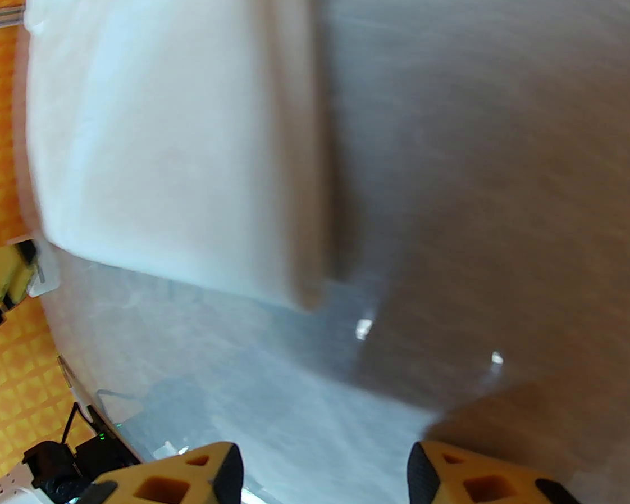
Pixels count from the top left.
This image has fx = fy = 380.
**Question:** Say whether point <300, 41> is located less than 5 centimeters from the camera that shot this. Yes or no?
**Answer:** no

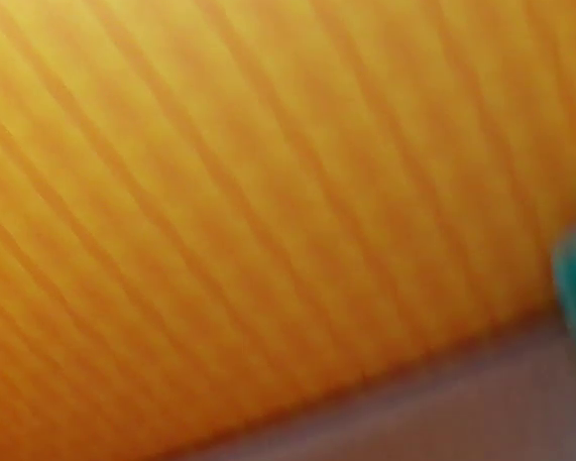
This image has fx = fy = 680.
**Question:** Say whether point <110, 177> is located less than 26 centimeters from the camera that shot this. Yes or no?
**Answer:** no

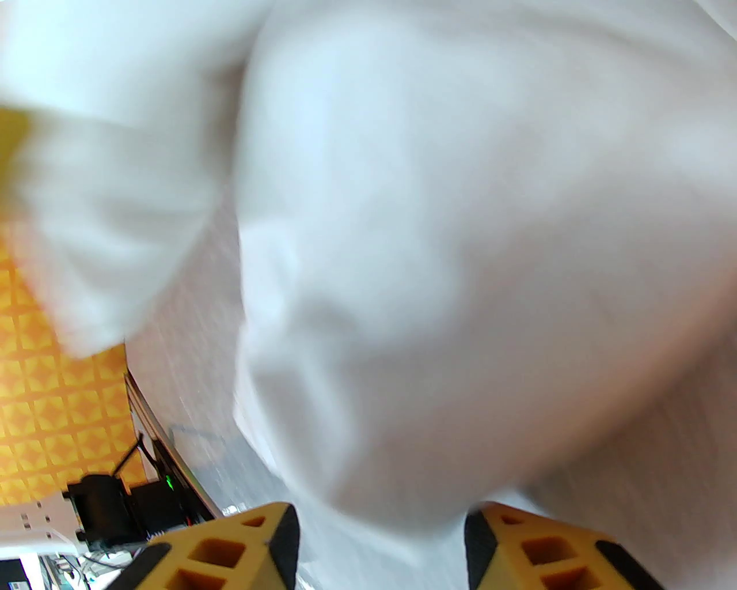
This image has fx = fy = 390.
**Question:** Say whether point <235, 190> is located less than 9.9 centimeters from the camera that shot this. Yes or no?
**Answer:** no

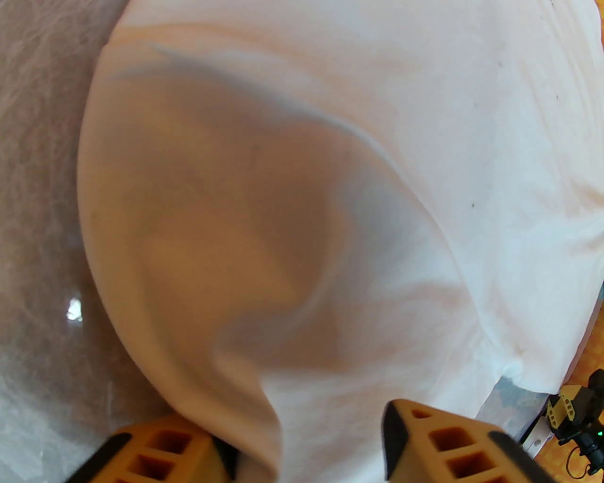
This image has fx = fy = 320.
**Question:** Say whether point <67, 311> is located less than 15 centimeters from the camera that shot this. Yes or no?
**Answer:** yes

